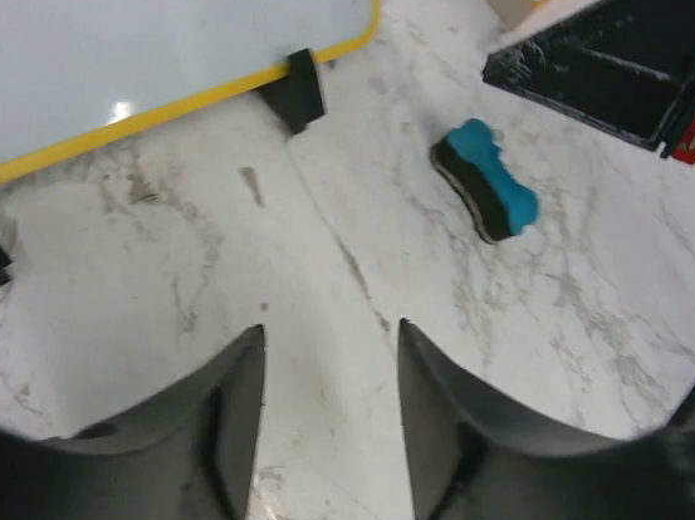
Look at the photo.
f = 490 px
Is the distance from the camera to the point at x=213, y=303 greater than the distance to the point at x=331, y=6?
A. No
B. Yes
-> A
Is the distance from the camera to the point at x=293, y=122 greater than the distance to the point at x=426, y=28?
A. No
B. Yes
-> A
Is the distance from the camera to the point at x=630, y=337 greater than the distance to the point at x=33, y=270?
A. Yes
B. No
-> A
